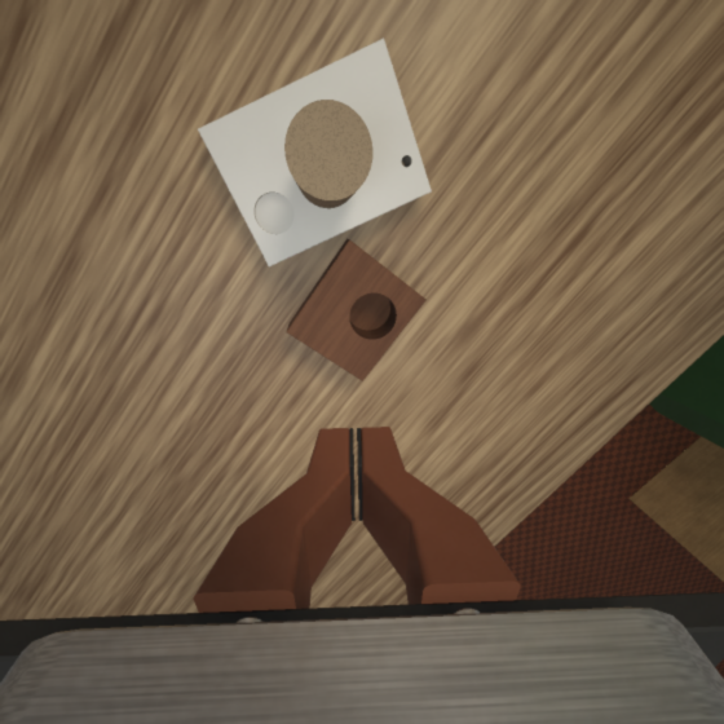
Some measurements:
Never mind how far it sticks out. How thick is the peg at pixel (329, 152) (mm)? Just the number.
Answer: 36
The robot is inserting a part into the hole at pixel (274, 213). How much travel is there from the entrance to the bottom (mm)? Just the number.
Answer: 4
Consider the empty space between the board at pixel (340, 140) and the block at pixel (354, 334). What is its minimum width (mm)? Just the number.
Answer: 5
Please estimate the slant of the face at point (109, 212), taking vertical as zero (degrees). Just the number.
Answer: 90
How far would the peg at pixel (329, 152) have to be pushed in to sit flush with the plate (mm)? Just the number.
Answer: 64
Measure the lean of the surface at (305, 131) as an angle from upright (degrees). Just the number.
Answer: 90
